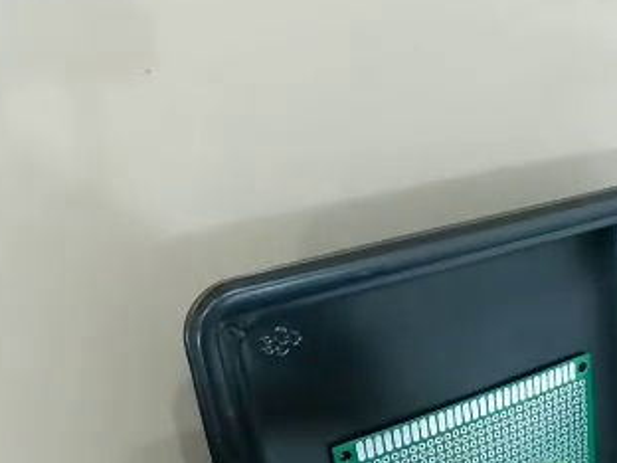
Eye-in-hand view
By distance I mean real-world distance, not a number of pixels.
Going straight from the point at (x=436, y=22) to the point at (x=301, y=111) covers 1.5 inches.
Straight-line distance, the point at (x=84, y=378) to the point at (x=111, y=351): 0.3 inches.
In camera coordinates, the point at (x=95, y=384) has a depth of 5.6 inches.
The range from the camera to the point at (x=574, y=90) is 6.9 inches.
The point at (x=188, y=260) appears at a camera distance of 5.7 inches.
The depth of the point at (x=84, y=378) is 5.5 inches.
The point at (x=111, y=351) lies at roughly 5.6 inches from the camera.
